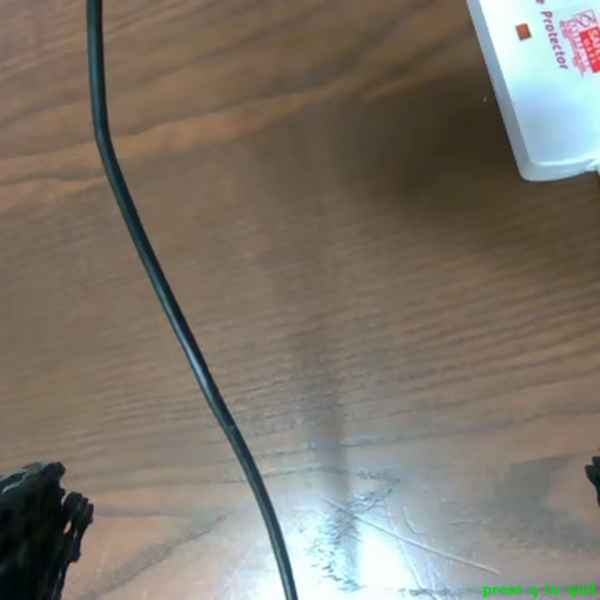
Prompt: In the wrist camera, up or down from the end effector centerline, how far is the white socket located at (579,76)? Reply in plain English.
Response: Go 63 mm up.

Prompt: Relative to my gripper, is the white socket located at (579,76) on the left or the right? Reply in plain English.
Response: Confirmed: right.

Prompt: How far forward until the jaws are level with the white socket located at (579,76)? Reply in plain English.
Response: I'd say 163 mm.

